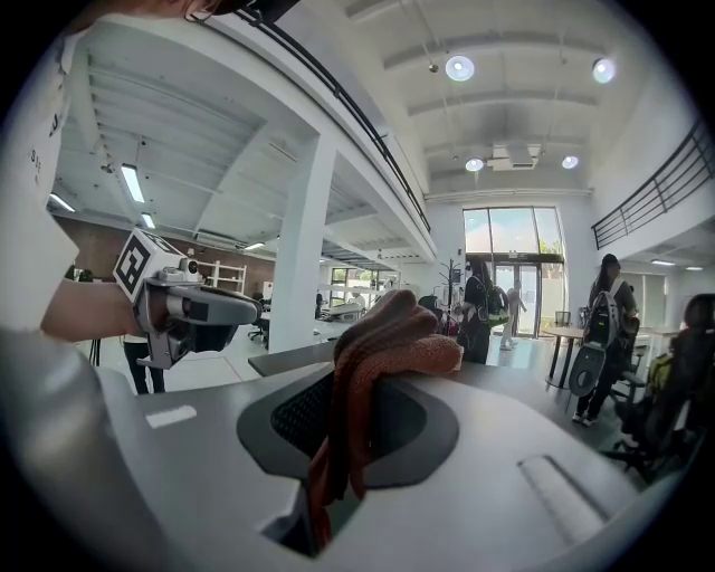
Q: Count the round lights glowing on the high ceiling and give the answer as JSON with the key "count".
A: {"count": 4}
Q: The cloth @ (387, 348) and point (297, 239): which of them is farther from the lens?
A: point (297, 239)
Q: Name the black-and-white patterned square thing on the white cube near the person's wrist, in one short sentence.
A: It is a printed square marker, like those used for visual tracking.
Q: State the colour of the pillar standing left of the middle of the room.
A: White
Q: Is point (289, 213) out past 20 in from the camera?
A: yes
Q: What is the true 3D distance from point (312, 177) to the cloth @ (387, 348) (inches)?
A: 58.6 in
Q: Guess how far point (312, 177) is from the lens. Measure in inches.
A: 48.2 in
